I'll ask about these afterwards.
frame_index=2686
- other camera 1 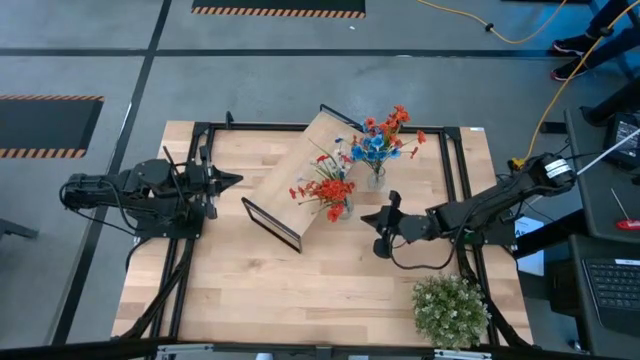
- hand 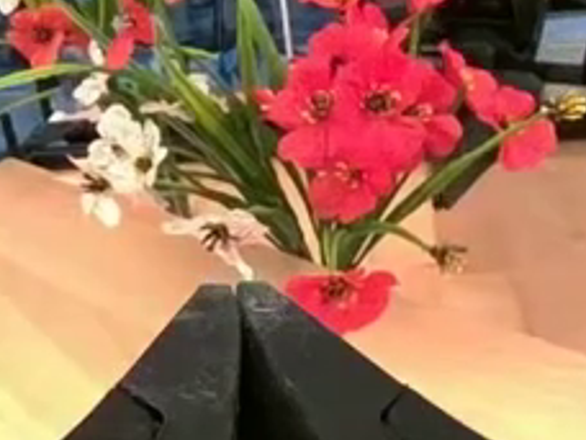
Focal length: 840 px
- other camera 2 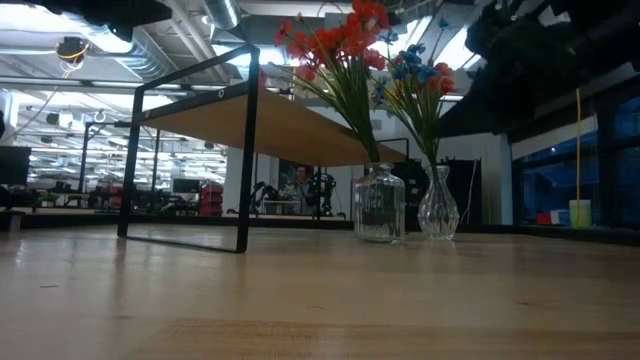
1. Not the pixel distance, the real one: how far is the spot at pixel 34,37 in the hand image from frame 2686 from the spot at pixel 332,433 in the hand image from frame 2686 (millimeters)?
roughly 374 mm
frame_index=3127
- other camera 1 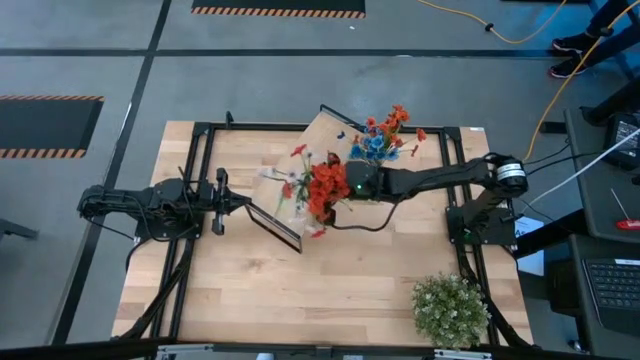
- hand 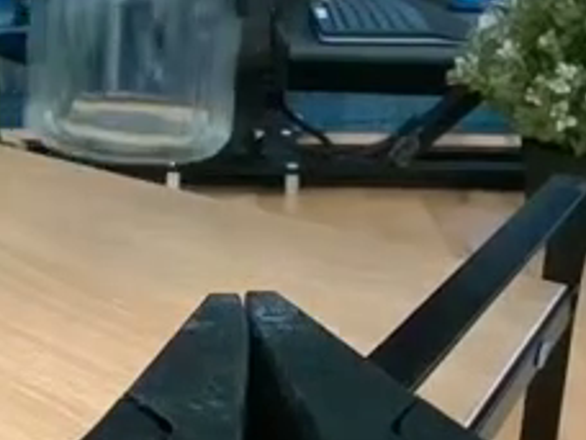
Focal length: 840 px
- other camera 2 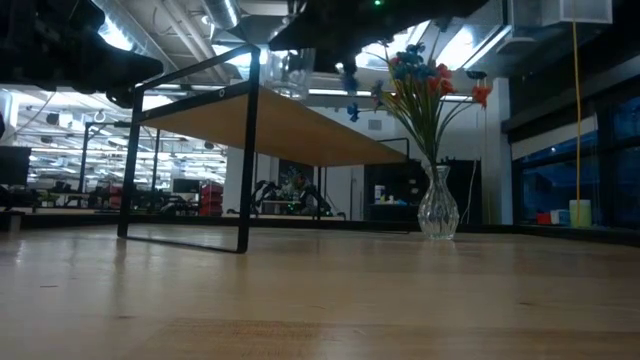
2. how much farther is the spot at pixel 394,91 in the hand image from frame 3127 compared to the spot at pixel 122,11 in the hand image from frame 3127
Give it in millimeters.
roughly 852 mm
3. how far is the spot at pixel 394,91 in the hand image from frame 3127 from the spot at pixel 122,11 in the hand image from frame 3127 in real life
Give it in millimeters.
roughly 875 mm
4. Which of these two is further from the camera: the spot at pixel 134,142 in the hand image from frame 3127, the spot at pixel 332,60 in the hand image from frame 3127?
the spot at pixel 332,60 in the hand image from frame 3127
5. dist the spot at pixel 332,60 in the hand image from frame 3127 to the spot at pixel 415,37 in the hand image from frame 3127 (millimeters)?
roughly 124 mm
